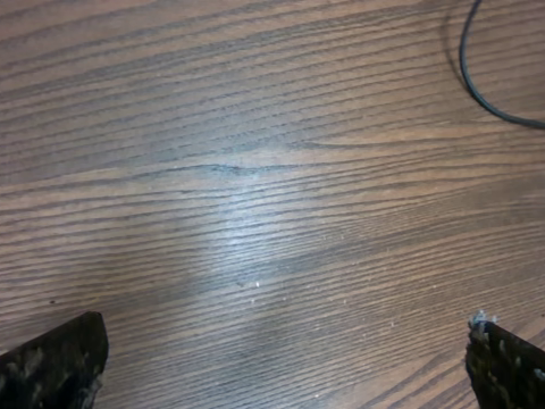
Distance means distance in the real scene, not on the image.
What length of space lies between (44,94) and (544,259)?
370 millimetres

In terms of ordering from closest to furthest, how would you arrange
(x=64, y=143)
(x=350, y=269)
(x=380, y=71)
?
(x=64, y=143)
(x=350, y=269)
(x=380, y=71)

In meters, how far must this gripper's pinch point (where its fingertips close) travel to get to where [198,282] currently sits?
0.137

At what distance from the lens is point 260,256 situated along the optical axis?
232mm

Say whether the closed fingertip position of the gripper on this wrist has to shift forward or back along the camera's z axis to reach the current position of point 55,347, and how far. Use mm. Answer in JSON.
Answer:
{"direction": "back", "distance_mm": 18}

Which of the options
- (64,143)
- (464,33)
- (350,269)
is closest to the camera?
(64,143)

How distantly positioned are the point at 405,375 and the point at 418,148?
16.1cm

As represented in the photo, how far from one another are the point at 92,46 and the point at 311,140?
146 millimetres

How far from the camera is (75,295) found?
20.7cm

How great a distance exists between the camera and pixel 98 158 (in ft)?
0.717

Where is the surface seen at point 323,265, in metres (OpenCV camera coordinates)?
(0.033, 0.040, 0.241)

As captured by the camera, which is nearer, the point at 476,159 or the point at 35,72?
the point at 35,72

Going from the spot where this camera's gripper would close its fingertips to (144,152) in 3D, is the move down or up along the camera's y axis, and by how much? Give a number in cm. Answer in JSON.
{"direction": "up", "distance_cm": 6.5}

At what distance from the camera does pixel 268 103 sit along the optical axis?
24.6 cm

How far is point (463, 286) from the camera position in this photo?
0.861ft

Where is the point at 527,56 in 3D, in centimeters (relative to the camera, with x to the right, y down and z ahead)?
(22.0, -12.8, 30.4)

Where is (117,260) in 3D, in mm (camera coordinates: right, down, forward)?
(-88, 32, 214)

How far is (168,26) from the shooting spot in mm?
237

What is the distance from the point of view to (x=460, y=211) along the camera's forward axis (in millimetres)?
270

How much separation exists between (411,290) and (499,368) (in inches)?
7.13

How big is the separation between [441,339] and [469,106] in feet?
0.589

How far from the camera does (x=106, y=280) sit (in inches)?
8.34

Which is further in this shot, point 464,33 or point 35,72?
point 464,33

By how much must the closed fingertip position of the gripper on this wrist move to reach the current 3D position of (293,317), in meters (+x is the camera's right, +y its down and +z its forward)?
(0.009, 0.037, 0.137)

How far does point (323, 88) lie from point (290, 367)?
0.186m

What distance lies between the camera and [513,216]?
28.0 centimetres

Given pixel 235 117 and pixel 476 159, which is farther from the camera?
pixel 476 159
